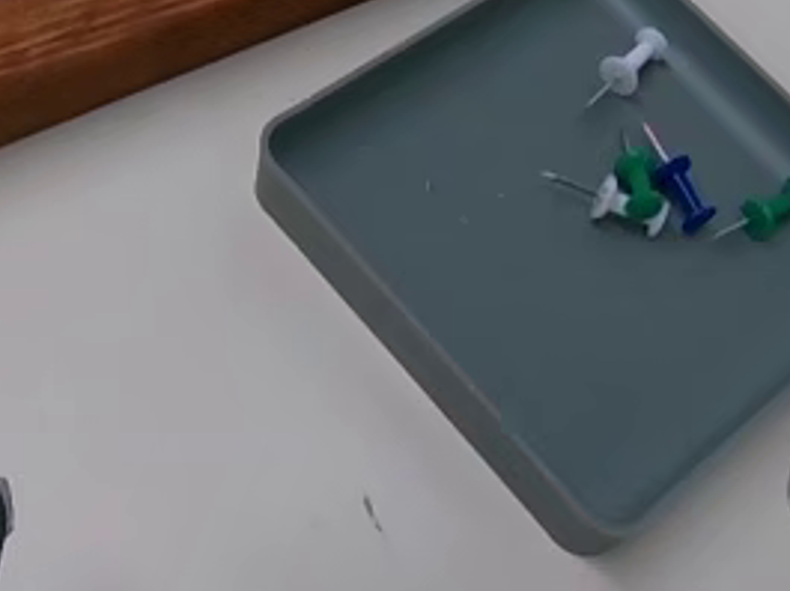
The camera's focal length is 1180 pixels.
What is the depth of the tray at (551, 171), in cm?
20.6
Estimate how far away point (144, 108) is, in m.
0.209
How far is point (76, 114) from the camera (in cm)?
20.5
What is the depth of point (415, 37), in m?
0.207
